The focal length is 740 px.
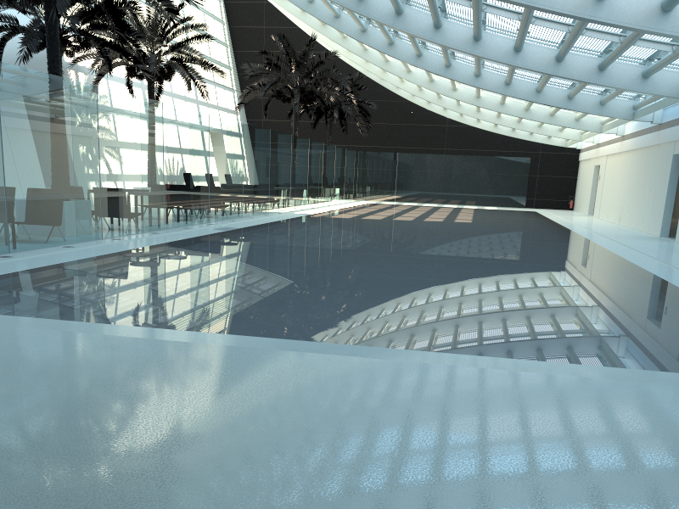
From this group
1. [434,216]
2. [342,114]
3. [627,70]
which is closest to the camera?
[627,70]

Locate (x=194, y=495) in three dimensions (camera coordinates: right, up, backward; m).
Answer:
(-0.60, -0.99, -2.95)

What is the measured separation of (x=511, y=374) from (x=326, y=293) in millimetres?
3923

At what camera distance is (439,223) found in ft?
80.3

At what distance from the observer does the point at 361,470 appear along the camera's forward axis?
331 centimetres

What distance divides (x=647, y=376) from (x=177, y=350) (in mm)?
3505

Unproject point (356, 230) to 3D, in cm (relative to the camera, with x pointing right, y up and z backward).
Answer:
(45, 61, -1972)

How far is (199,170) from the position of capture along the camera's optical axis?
1847cm

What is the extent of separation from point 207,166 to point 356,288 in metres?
10.7

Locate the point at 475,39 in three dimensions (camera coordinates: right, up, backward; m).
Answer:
(3.10, 4.82, -18.05)

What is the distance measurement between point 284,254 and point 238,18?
1354 inches

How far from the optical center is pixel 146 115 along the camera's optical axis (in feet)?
50.8

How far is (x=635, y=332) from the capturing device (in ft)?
23.9

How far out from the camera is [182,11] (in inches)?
1477

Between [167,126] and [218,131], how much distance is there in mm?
3282

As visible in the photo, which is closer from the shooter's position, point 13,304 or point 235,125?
point 13,304

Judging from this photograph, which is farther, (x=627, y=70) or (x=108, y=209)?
(x=627, y=70)

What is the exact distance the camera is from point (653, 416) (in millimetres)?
4372

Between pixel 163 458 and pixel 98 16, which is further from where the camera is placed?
pixel 98 16

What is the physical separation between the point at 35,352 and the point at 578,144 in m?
39.4

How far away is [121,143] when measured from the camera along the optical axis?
14447mm

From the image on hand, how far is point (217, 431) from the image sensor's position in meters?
3.75

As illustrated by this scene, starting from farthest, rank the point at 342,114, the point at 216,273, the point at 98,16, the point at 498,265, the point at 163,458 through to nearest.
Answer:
1. the point at 342,114
2. the point at 98,16
3. the point at 498,265
4. the point at 216,273
5. the point at 163,458
